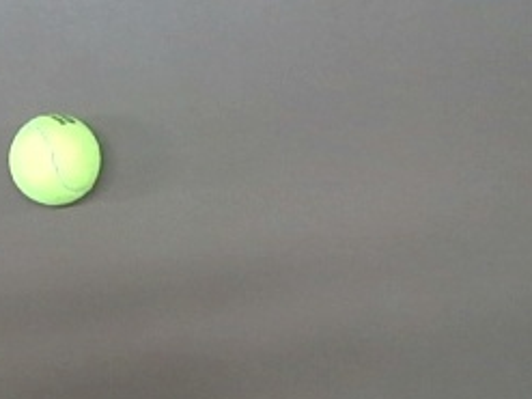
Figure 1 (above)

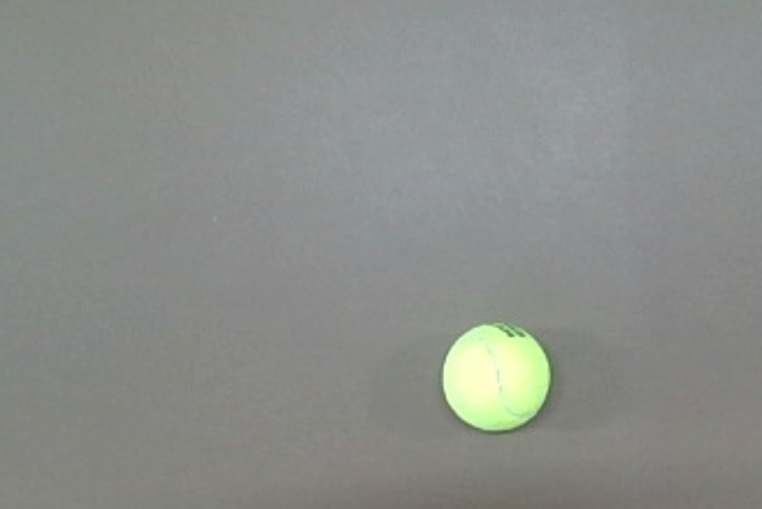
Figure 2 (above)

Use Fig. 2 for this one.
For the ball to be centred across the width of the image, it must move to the left.
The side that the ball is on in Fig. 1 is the left.
